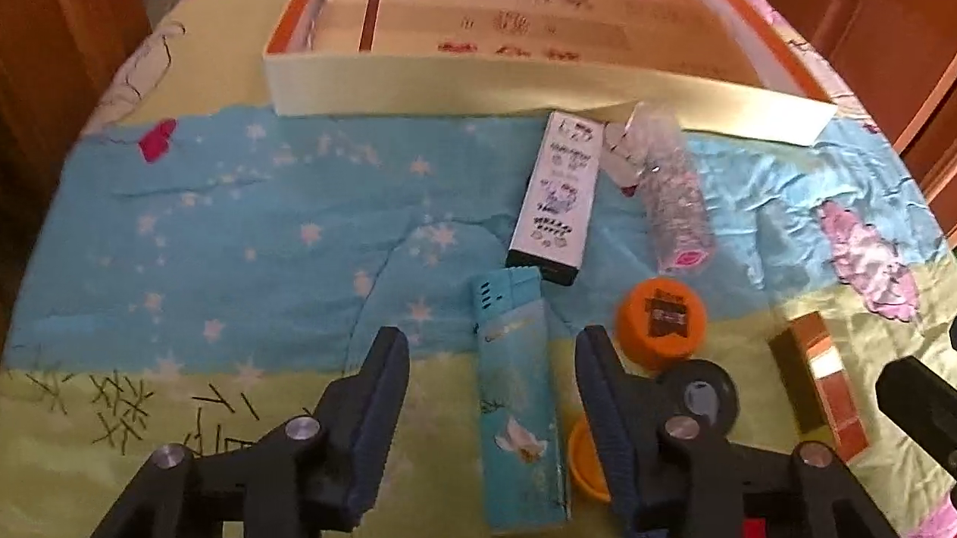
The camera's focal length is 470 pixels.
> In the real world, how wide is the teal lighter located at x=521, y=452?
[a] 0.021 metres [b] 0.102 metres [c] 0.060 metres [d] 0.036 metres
a
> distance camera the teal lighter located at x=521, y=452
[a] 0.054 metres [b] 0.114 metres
b
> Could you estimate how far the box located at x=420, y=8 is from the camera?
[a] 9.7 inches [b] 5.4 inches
a
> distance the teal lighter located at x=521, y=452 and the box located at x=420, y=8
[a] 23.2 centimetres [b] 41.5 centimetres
a
